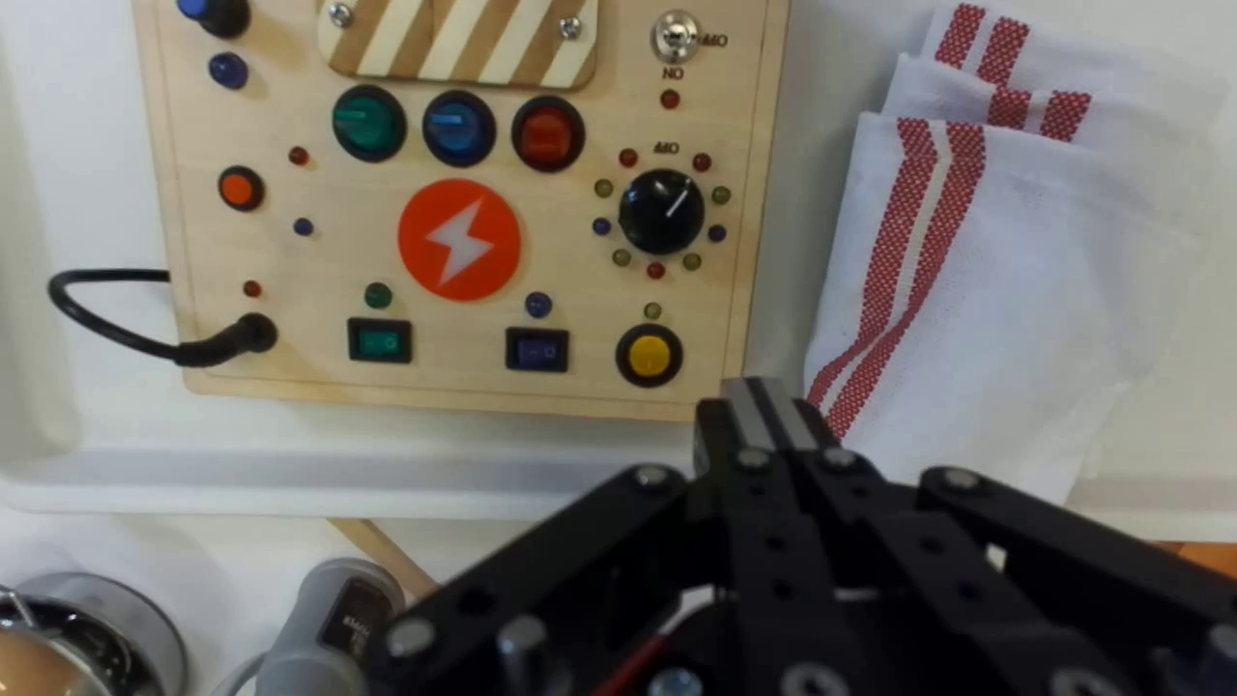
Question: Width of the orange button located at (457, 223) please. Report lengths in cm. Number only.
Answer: 4

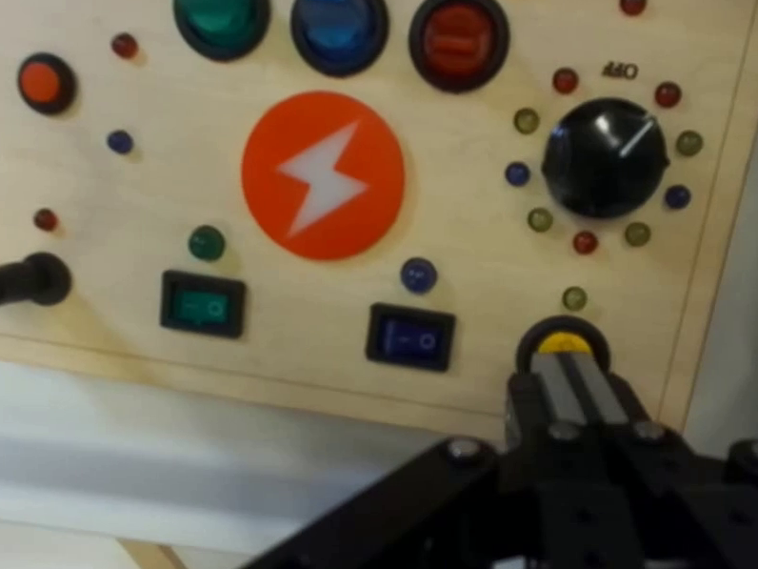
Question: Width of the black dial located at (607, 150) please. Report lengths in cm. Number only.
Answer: 3

